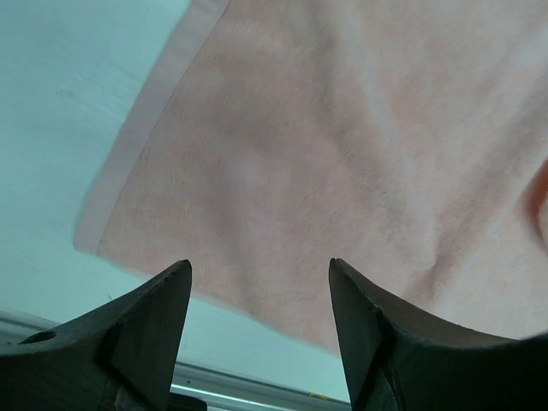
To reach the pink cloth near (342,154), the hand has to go right.
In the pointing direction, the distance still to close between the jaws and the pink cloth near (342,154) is 96 millimeters.
